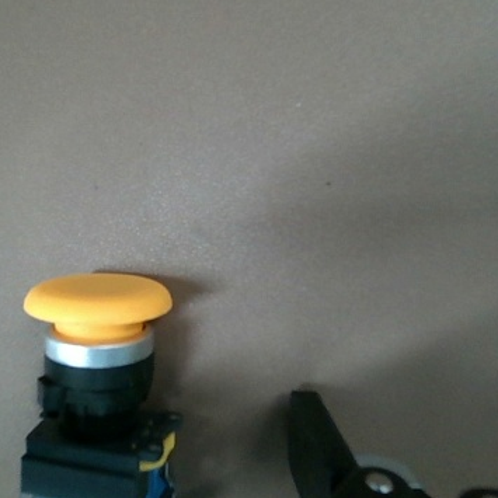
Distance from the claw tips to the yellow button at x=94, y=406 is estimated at 3 cm.
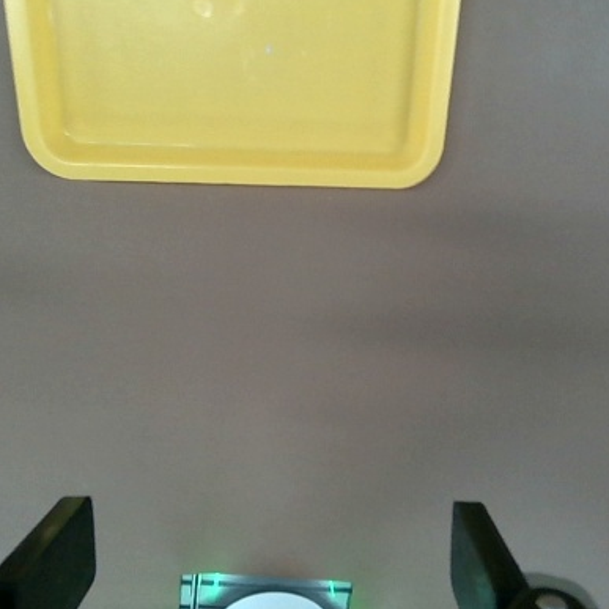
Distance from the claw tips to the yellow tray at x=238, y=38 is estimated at 41 cm.
